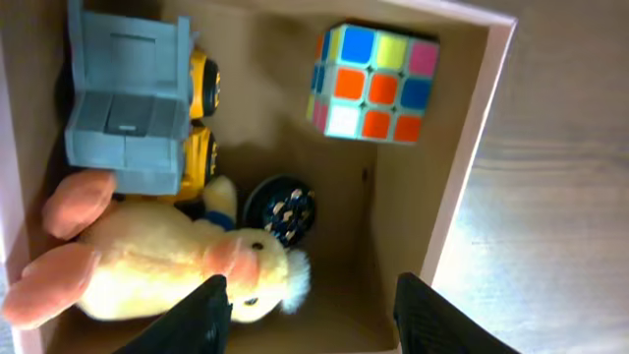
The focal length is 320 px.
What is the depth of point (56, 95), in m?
0.14
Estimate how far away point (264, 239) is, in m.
0.18
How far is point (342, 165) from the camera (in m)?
0.24
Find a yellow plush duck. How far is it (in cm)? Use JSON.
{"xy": [157, 270], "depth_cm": 15.5}
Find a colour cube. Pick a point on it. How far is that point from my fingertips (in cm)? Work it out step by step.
Where the fingertips would meet: pixel (312, 291), depth: about 9.5 cm
Colour cube: pixel (373, 84), depth: about 16.8 cm
Forward = object depth - fingertip depth = 16.8 - 9.5 = 7.3 cm
Right of the fingertips: about 3.2 cm
Down from the fingertips: about -8.3 cm
Straight-line distance = sqrt(forward^2 + right^2 + down^2) = sqrt(7.3^2 + 3.2^2 + (-8.3)^2) = 11.5 cm
